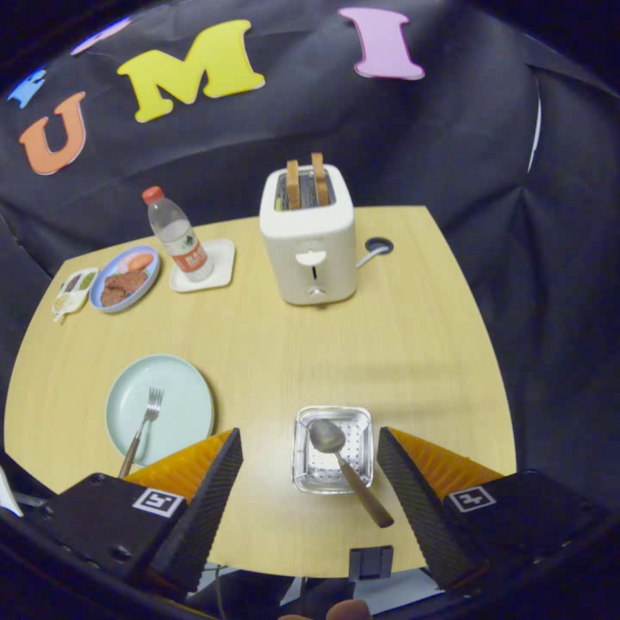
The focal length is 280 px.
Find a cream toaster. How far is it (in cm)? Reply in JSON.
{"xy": [308, 233], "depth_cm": 31.7}
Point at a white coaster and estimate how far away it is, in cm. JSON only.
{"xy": [220, 246], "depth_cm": 56.6}
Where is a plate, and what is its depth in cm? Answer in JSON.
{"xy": [178, 429], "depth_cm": 33.9}
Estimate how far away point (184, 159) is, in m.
0.552
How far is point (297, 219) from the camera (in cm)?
32.3
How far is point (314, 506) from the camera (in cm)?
26.5
